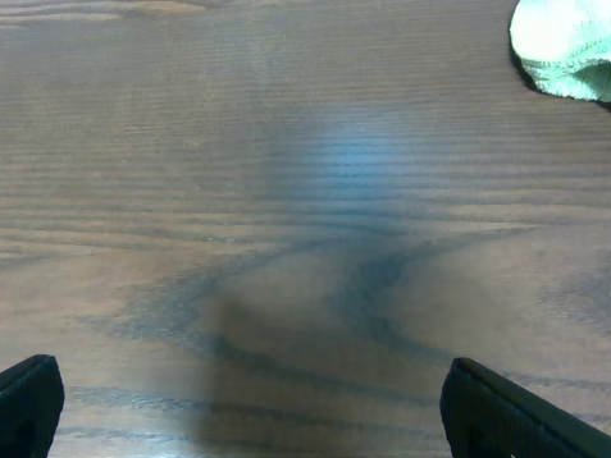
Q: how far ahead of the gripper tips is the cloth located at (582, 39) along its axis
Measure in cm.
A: 19.1 centimetres
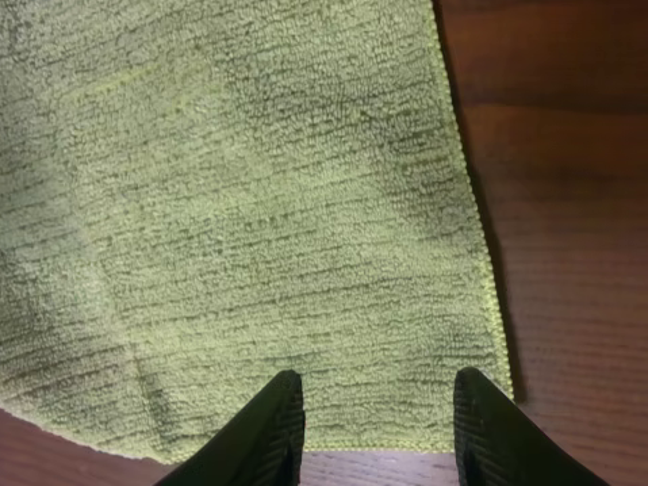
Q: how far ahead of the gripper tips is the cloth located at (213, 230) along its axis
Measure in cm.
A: 7.7 centimetres
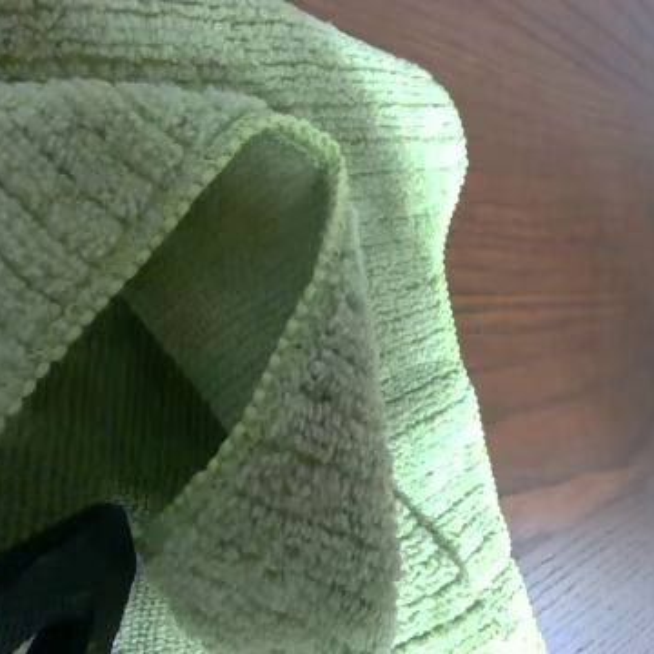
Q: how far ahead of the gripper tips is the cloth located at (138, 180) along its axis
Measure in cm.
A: 1.4 centimetres
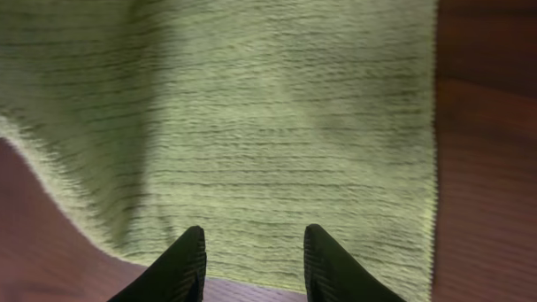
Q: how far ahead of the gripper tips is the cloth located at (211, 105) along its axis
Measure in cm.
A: 8.1 centimetres
